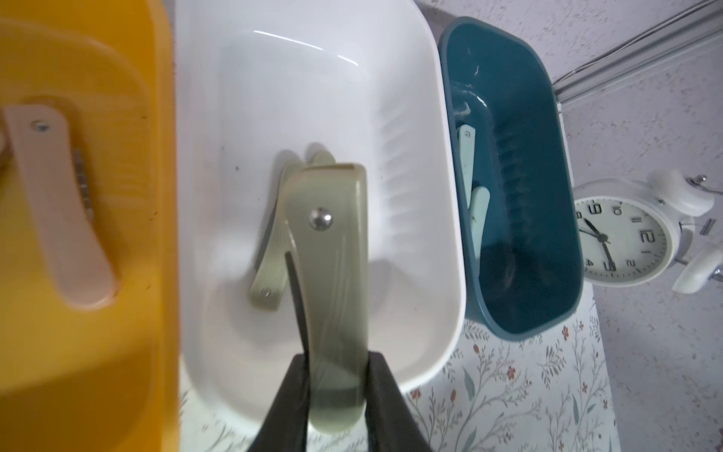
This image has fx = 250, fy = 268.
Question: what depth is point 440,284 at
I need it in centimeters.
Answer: about 17.7 cm

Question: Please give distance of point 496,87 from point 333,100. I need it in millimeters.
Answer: about 198 mm

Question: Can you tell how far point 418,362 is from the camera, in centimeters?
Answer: about 15.2 cm

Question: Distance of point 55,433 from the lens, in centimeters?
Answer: about 11.9 cm

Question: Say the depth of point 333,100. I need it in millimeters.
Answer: about 196 mm

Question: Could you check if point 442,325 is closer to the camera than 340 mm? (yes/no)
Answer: yes

